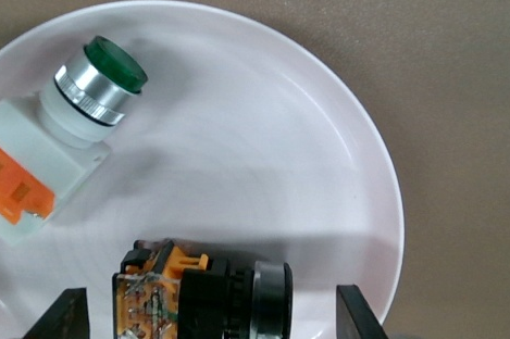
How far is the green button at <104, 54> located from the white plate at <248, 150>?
6.4 cm
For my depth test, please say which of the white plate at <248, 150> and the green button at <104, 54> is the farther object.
The white plate
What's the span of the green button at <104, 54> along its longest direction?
2.2 cm
